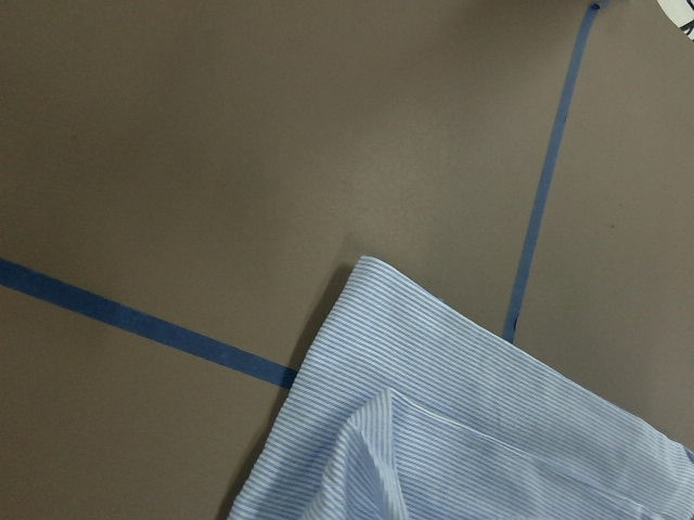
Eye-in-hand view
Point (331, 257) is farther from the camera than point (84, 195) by 4.9 centimeters.
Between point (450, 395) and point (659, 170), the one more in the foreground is point (450, 395).
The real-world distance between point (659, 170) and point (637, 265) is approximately 8.7 centimeters.
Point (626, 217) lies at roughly 38.1 centimeters from the camera.
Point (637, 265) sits 38.0 centimeters from the camera.
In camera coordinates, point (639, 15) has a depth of 41.6 centimeters.
